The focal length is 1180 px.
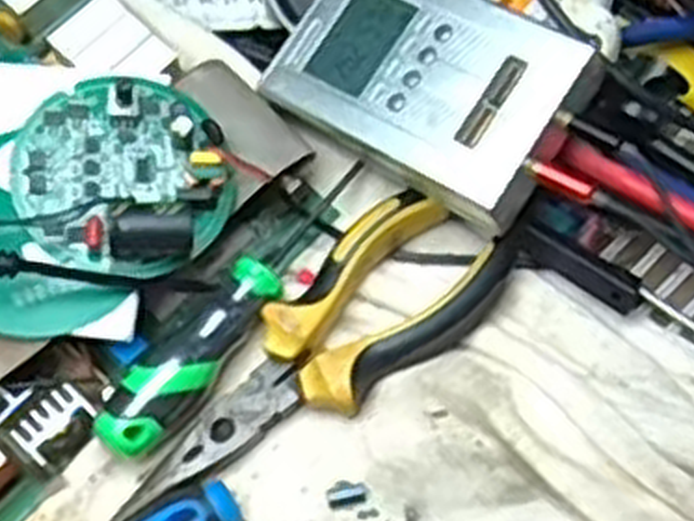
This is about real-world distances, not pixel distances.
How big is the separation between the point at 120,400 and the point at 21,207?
71 millimetres

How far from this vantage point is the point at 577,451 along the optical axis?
0.384m

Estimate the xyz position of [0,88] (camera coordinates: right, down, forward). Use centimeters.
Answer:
(-12.0, -6.0, 41.9)

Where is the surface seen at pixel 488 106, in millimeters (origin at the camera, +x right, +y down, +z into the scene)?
(48, -52, 394)

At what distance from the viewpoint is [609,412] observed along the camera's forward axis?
38.1 cm

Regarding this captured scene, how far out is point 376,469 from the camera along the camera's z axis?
0.395 m

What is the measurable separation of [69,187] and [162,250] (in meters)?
0.040

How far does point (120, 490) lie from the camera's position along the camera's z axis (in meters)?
0.400

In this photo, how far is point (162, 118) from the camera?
40.6 cm

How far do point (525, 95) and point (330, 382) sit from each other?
0.379 ft

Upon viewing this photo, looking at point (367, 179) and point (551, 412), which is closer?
point (551, 412)

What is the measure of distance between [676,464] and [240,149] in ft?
0.594

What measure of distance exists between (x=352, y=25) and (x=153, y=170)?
0.088m

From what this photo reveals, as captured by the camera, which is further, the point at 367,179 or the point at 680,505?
the point at 367,179

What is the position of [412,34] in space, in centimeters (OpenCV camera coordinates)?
(2.3, -7.9, 41.2)

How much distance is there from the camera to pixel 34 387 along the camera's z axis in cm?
39.6

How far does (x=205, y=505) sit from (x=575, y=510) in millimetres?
119

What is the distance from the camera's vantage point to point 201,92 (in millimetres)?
419

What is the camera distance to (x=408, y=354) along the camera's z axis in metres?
0.400

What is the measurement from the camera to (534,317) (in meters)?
0.417

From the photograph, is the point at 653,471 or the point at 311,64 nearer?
the point at 653,471
